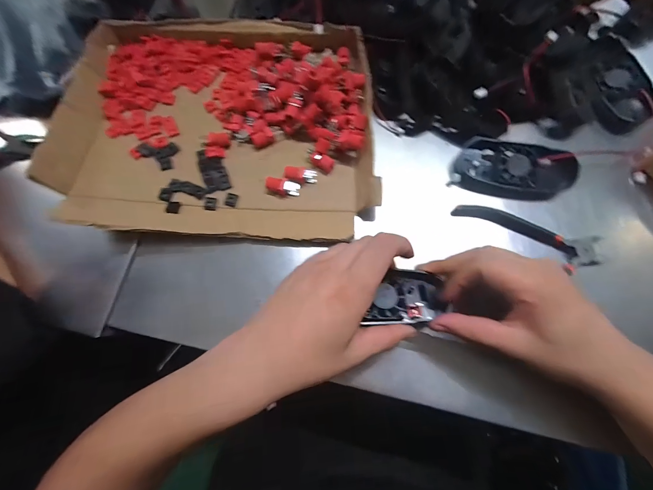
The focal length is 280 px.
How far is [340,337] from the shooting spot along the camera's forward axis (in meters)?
0.193

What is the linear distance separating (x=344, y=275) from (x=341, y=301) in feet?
0.059

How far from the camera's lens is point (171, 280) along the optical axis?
1.370 feet

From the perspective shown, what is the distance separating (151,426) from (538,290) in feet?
0.962

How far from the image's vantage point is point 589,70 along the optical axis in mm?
330

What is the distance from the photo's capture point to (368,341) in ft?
0.701

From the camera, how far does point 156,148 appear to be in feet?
1.045

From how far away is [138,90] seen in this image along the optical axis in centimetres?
33.3

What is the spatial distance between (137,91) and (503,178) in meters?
0.426

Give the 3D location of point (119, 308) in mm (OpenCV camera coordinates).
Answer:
(-253, 78, 343)

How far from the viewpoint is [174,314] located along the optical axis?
1.378 ft

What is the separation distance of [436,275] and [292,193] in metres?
0.167

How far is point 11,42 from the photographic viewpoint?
0.316 metres

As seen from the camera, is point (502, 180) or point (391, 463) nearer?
point (502, 180)

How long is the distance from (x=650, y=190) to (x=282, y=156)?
395 millimetres

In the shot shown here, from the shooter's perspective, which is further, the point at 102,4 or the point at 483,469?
the point at 483,469

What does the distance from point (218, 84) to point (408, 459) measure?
0.677 meters

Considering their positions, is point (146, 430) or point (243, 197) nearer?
point (146, 430)

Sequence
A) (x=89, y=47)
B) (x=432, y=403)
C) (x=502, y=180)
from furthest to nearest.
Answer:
1. (x=89, y=47)
2. (x=502, y=180)
3. (x=432, y=403)

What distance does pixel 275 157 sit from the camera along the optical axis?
323mm

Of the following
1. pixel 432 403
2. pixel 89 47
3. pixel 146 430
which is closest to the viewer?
pixel 146 430

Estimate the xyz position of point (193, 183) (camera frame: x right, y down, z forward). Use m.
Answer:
(-0.144, -0.067, 0.306)

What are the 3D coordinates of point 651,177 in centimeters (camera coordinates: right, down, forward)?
(34.4, -7.2, 29.8)
